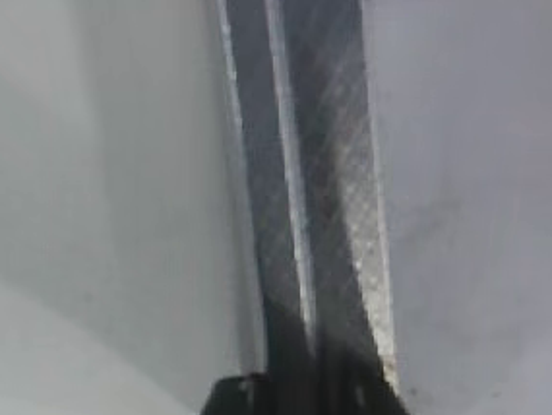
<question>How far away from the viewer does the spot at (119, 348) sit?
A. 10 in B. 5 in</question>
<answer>B.</answer>
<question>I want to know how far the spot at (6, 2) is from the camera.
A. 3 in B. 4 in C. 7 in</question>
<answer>B.</answer>
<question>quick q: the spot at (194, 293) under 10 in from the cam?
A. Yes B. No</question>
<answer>A.</answer>
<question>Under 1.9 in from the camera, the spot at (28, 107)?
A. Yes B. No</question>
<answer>B.</answer>
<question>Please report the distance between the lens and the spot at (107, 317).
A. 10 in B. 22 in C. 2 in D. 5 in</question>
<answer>D.</answer>
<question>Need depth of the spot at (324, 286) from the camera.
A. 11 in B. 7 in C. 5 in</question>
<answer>C.</answer>
